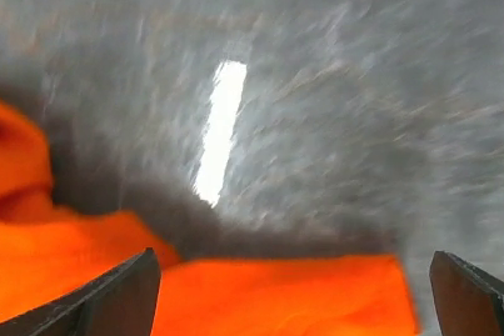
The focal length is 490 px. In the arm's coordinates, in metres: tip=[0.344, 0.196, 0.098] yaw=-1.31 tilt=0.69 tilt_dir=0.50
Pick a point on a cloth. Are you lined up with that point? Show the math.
Cloth: at (6, 251)
Going straight down, the gripper lands at: (329, 205)
Offset right in the picture ≈ -0.125 m
Offset up in the picture ≈ -0.011 m
Picture right, in the arm's axes = (cos(yaw), sin(yaw)) = (cos(-1.31), sin(-1.31)) = (0.258, -0.966)
Picture up, in the arm's axes = (-sin(yaw), cos(yaw)) = (0.966, 0.258)
Move = offset right * picture right + offset up * picture up = -0.125 * (0.258, -0.966) + (-0.011) * (0.966, 0.258) = (-0.043, 0.118) m
Target = tip + move = (0.344, 0.196) + (-0.043, 0.118) = (0.301, 0.314) m
Distance to move = sqrt((-0.043)^2 + 0.118^2) = 0.126 m
Lined up (within 0.02 m)? 0.126 >= 0.02, so no
